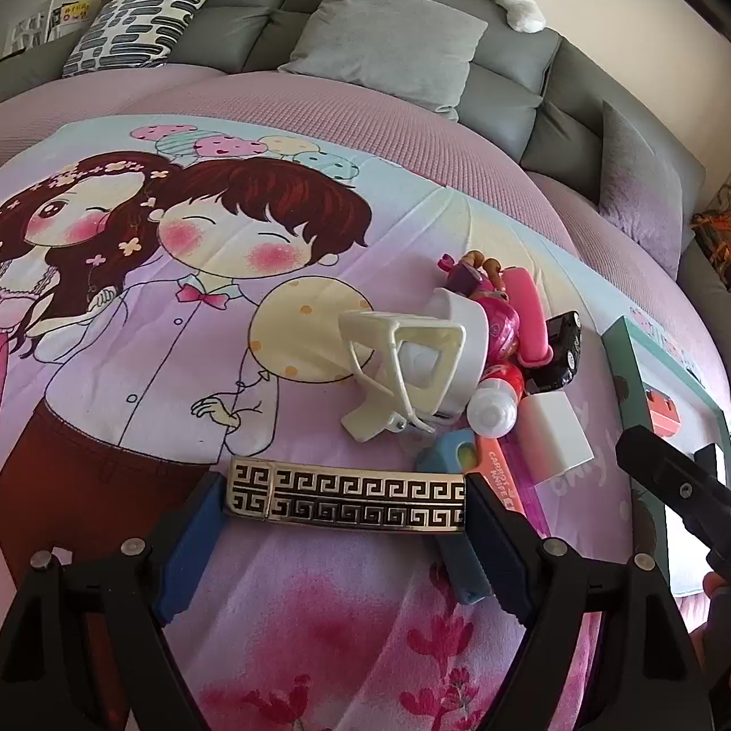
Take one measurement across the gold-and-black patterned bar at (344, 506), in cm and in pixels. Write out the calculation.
Real size ≈ 1.8 cm
Edge pixels: (343, 528), (348, 469)
Size in pixels = sqrt((348 - 343)^2 + (528 - 469)^2) = 59 px
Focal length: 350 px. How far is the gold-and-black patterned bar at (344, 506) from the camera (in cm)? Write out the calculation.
Depth = focal length * real size / size in pixels = 350 * 1.8 / 59 = 10.7 cm
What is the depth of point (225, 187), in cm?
19.4
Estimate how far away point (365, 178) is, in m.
0.25
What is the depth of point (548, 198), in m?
0.59
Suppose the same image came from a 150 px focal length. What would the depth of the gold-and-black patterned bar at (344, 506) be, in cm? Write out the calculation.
Depth = focal length * real size / size in pixels = 150 * 1.8 / 59 = 4.6 cm
